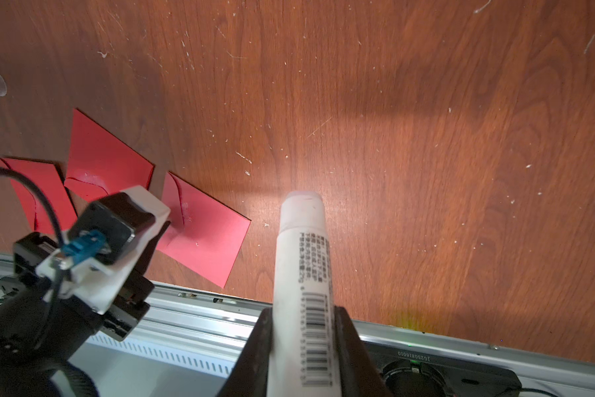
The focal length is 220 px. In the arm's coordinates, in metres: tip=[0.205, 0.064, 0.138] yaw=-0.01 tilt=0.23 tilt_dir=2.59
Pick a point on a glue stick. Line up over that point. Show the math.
Glue stick: pixel (301, 261)
Where the gripper would land: (333, 204)
Error right in the image ≈ -0.002 m
Error up in the image ≈ 0.028 m (measured parallel to the ground, though from here the point appears below the landing spot)
Image right, in the arm's axes = (cos(yaw), sin(yaw)) = (cos(-0.01), sin(-0.01)) = (1.000, -0.010)
Image up, in the arm's axes = (-sin(yaw), cos(yaw)) = (0.010, 1.000)
Move = error right × image right + error up × image up = -0.002 × (1.000, -0.010) + 0.028 × (0.010, 1.000) = (-0.002, 0.028) m
Goal = tip + move = (0.205, 0.064) + (-0.002, 0.028) = (0.203, 0.092) m
Distance to move = √((-0.002)² + 0.028²) = 0.028 m
Lined up before moving (within 0.02 m)? 0.028 ≥ 0.02, so no
